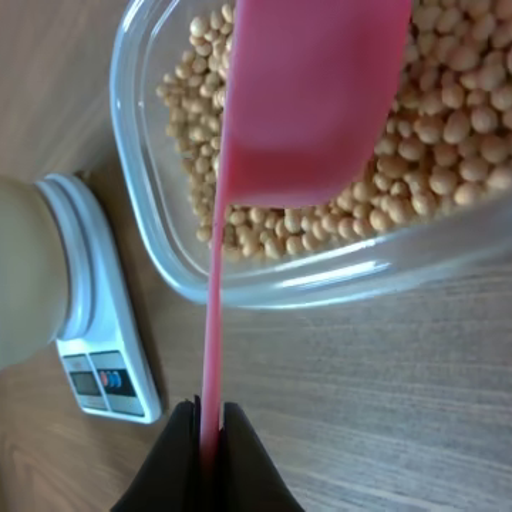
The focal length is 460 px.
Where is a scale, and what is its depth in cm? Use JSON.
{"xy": [98, 347], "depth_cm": 38.1}
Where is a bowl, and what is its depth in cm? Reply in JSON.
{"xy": [380, 265], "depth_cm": 11.2}
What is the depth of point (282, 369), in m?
0.24
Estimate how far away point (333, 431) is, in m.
0.22
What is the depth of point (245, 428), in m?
0.08
